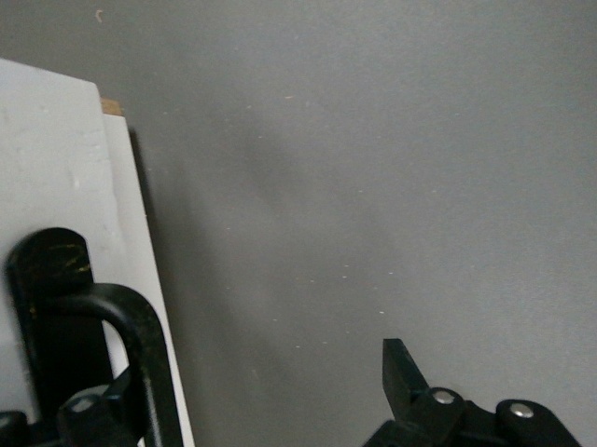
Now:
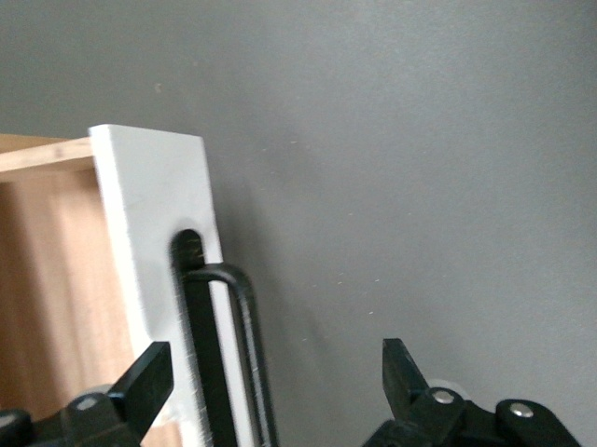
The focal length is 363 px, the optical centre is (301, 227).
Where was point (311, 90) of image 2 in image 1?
[315, 26]
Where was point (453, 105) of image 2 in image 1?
[497, 52]
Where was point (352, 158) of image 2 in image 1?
[366, 118]
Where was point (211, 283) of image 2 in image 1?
moved
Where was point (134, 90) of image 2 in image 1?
[67, 16]
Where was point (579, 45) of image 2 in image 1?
out of view
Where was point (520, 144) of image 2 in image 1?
[573, 104]
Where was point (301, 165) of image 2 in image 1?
[300, 125]
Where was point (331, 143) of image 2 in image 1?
[340, 98]
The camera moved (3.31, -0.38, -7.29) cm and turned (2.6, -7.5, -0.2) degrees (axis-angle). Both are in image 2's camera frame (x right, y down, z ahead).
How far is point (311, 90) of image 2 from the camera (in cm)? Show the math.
In image 1: (315, 26)
Lens distortion: small
Without the rotation = (315, 26) rotated by (-2.6, 7.5, 0.2) degrees = (363, 45)
Shift in x = 363 - 311 = 52 px
Pixels from centre = 363 - 301 = 62 px
Depth = (focal length × move right - pixels from centre × move ahead) / shift = (363 × 3.31 - 62 × (-7.29)) / 52 = (1201.53 - (-451.98)) / 52 = 1653.51 / 52 = 31.8 cm
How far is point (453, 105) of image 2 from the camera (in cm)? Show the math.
In image 1: (497, 52)
Lens distortion: small
Without the rotation = (497, 52) rotated by (-2.6, 7.5, 0.2) degrees = (559, 59)
Shift in x = 559 - 453 = 106 px
Pixels from centre = 559 - 301 = 258 px
Depth = (focal length × move right - pixels from centre × move ahead) / shift = (363 × 3.31 - 258 × (-7.29)) / 106 = (1201.53 - (-1880.82)) / 106 = 3082.35 / 106 = 29.1 cm
